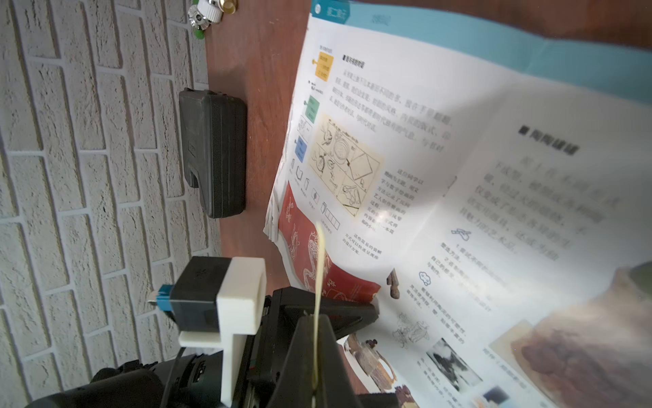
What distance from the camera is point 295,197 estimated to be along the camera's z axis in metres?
0.266

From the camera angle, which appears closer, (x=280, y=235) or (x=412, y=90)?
(x=412, y=90)

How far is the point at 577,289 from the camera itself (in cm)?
9.9

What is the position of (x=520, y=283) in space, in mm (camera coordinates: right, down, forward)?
(102, 38, 114)

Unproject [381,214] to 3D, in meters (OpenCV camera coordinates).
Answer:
(0.048, 0.009, 0.173)

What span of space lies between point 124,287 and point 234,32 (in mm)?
585

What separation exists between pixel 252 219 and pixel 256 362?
10.60 inches

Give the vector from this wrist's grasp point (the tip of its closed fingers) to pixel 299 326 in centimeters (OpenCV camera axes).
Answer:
(-0.8, -0.7, -0.9)

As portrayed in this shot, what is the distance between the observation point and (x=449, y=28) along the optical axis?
0.121 m

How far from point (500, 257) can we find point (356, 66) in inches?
5.75

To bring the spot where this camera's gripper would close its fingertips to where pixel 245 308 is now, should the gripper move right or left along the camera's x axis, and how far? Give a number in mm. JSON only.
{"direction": "left", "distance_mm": 38}

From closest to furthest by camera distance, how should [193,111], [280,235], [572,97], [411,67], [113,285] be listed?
1. [572,97]
2. [411,67]
3. [280,235]
4. [193,111]
5. [113,285]

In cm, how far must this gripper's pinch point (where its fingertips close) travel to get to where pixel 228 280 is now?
6.0

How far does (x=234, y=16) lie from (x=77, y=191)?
1.529 ft

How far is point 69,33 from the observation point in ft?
1.467

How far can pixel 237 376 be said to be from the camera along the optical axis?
153 millimetres

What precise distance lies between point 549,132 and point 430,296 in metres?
0.105

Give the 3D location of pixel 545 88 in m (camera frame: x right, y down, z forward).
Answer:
(0.098, -0.045, 0.098)

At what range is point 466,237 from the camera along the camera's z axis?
0.426 ft

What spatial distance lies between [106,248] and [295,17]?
60.4 centimetres

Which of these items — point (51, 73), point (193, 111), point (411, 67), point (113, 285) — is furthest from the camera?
point (113, 285)

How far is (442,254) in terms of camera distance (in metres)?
0.142

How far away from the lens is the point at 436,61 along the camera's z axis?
128 mm

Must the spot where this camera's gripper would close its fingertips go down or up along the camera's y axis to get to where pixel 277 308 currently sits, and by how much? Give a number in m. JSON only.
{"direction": "down", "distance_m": 0.030}

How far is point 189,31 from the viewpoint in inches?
22.14

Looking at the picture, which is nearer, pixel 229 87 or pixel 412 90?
pixel 412 90

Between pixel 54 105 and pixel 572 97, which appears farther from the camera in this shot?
pixel 54 105
